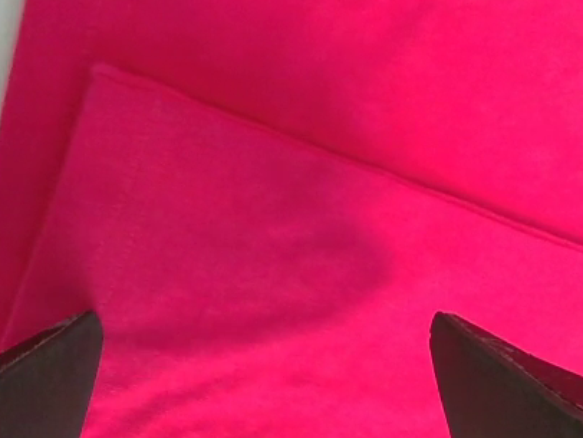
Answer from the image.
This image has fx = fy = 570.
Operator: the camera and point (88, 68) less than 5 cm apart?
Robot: No
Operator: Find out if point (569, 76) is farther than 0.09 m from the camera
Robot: Yes
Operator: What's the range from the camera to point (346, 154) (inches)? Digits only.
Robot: 6.1
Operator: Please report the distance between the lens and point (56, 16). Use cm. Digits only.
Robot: 12.3
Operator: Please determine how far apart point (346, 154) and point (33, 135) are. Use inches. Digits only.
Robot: 3.1
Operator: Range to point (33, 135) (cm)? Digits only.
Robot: 12.9
